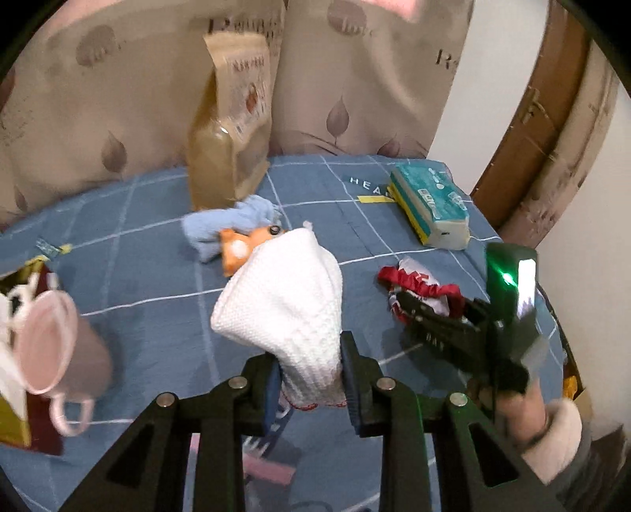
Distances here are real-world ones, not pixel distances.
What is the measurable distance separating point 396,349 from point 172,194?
1.253 feet

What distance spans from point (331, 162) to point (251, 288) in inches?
16.90

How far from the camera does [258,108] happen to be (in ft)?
0.941

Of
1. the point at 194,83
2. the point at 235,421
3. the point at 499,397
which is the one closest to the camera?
the point at 235,421

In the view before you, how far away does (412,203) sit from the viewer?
35.0cm

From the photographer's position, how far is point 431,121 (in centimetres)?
44.5

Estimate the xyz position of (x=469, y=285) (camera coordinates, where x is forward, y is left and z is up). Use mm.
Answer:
(308, -239, -21)

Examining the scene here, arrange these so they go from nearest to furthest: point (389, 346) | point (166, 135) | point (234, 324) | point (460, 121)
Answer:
point (234, 324) < point (389, 346) < point (166, 135) < point (460, 121)

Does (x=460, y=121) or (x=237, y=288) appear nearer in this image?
(x=237, y=288)

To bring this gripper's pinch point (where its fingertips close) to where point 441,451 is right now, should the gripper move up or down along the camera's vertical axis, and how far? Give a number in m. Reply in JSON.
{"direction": "down", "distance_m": 0.025}

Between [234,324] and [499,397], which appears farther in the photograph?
[499,397]

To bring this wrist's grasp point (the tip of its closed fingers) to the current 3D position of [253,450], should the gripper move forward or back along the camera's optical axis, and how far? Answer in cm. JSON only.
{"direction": "forward", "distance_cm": 2.2}

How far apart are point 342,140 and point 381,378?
50.8 centimetres

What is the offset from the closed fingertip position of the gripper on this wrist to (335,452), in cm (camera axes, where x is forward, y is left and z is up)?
(3.0, -2.0, -11.7)

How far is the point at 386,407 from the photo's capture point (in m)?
0.069

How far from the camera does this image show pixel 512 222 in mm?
1068

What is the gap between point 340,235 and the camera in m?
0.325

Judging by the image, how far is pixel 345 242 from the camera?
318 mm

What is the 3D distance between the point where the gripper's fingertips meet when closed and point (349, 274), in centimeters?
16.4

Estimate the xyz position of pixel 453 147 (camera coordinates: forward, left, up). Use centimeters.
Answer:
(57.3, -43.5, 37.7)

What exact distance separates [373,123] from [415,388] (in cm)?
49.8

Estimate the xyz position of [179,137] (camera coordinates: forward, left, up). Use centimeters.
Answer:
(34.0, 23.7, 24.1)

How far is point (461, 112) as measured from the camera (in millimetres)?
468

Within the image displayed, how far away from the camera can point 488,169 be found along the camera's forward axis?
0.695 m

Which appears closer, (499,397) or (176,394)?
(499,397)

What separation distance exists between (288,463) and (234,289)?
0.513ft

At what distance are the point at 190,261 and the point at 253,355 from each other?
13.5 cm
